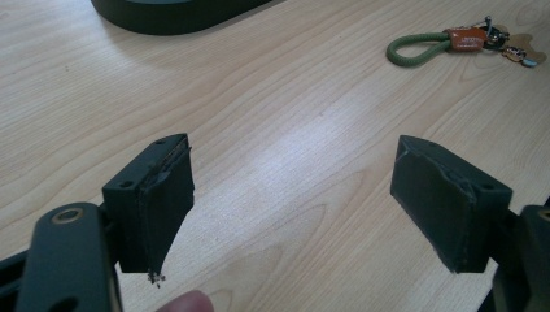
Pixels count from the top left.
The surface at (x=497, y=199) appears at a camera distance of 7 cm.
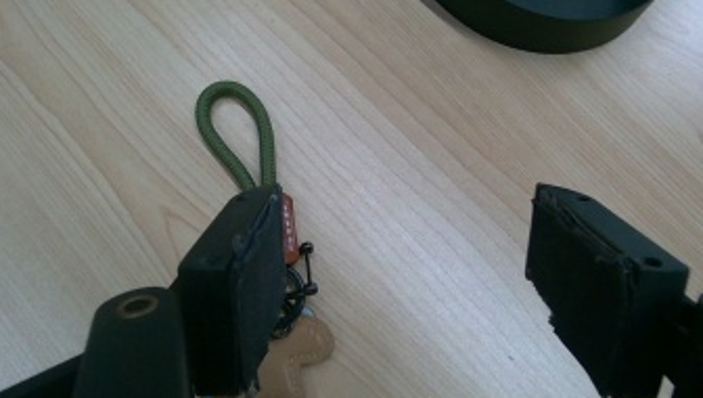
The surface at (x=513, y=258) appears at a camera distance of 21 cm.
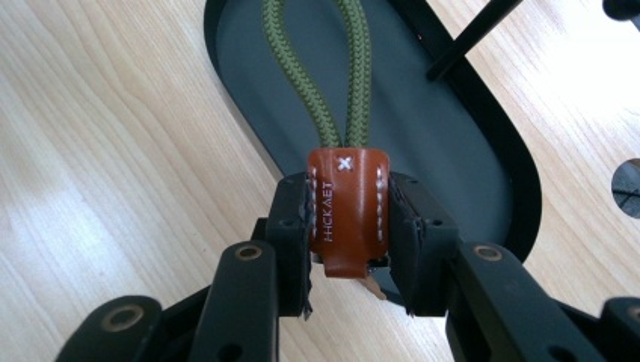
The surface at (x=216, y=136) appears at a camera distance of 25 cm.
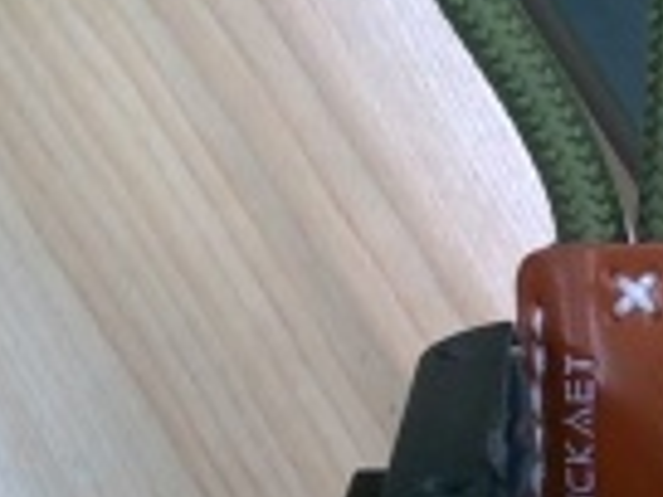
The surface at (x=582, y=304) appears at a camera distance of 9 cm.
